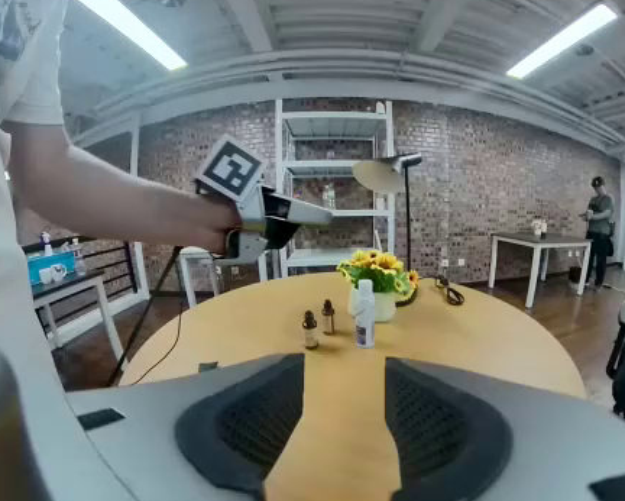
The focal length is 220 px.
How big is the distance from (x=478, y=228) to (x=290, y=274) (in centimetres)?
247.6

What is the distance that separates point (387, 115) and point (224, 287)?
8.750ft

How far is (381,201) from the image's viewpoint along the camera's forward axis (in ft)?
6.298

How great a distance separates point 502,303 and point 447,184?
231.9 cm

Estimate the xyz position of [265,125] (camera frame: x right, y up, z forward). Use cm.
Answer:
(-60.0, 149.8, 243.2)

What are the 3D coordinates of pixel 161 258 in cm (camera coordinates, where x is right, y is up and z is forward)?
(-212.4, -11.5, 282.3)

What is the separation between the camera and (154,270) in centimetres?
286.5

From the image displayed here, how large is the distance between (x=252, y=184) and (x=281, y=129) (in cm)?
179.0

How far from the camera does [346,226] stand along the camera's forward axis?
8.251 feet

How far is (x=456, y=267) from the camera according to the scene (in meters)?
2.451

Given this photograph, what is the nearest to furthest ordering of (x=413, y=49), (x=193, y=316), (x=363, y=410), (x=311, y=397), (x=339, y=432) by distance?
(x=339, y=432)
(x=363, y=410)
(x=311, y=397)
(x=193, y=316)
(x=413, y=49)

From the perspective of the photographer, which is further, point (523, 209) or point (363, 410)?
point (523, 209)

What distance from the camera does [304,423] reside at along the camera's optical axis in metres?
0.264

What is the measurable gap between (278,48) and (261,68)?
378 mm

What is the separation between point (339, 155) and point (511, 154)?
2.444 meters

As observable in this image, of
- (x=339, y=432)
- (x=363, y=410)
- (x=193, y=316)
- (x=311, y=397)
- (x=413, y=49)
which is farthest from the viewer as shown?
(x=413, y=49)

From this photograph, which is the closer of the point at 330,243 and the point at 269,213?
the point at 269,213

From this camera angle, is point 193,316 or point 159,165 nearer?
point 193,316

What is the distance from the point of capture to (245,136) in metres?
2.472

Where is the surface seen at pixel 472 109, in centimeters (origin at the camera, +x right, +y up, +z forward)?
(202.7, 187.5, 207.3)

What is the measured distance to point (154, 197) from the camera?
223 millimetres

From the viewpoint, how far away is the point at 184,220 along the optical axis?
253 mm

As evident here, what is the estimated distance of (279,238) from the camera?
0.342 meters
